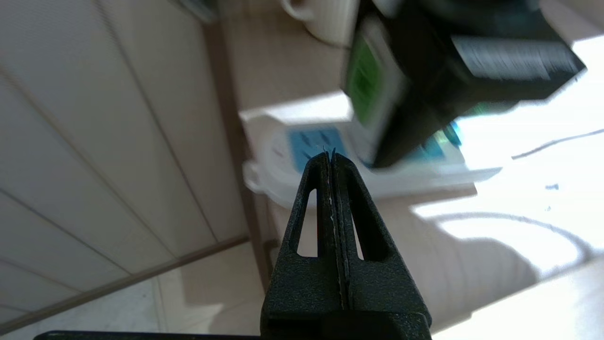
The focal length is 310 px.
which of the point at (x=319, y=114) and the point at (x=406, y=200) does the camera see from farther away
a) the point at (x=406, y=200)
b) the point at (x=319, y=114)
=> b
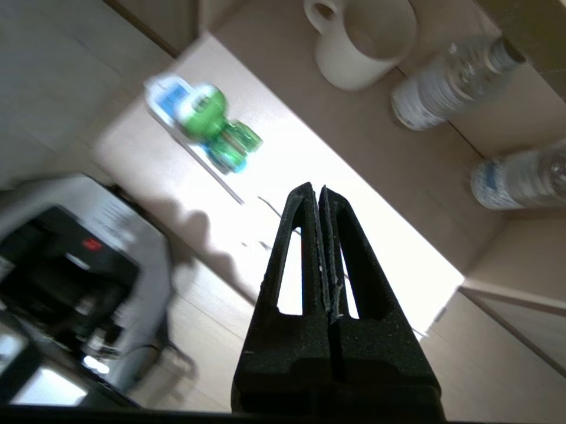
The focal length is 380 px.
which of the point at (x=178, y=98) and the point at (x=22, y=43) does the camera see from farther away
a) the point at (x=178, y=98)
b) the point at (x=22, y=43)
=> b
